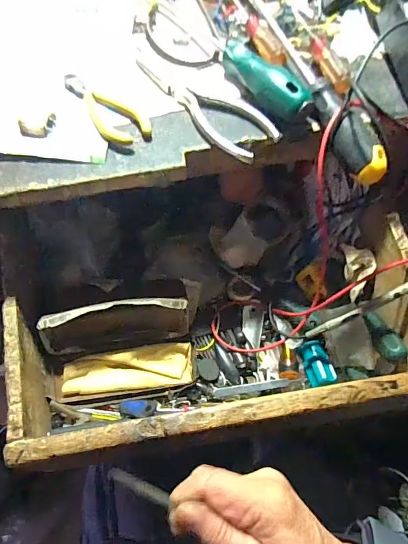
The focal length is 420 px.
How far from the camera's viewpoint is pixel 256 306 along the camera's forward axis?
0.487 m

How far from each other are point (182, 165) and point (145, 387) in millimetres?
230

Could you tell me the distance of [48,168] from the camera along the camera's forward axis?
1.146 feet

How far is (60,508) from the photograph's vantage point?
0.871 metres

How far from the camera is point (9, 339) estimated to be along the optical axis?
364 mm

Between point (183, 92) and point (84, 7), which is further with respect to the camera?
point (84, 7)

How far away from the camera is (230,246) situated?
1.634 feet

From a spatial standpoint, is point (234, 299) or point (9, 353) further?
point (234, 299)

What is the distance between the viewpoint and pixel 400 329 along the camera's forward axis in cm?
43.0

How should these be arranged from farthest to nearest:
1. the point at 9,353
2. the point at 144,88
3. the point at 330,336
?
the point at 330,336 > the point at 144,88 > the point at 9,353

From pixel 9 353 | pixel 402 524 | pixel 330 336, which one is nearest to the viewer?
pixel 9 353

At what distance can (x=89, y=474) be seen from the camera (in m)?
0.901

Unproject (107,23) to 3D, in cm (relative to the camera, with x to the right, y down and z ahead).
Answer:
(-9.4, -22.8, 44.0)

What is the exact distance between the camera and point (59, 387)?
1.376 feet

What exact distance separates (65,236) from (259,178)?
219 mm

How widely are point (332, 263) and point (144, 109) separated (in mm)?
245

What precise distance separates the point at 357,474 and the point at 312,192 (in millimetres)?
628

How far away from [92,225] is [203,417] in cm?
24.7

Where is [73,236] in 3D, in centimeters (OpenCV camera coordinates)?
(-14.2, -3.5, 45.1)

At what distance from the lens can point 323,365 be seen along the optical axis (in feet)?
1.455

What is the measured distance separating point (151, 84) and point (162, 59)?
36 mm

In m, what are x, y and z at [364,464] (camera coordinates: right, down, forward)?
(0.322, 0.393, 0.816)

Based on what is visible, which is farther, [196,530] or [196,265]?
[196,265]
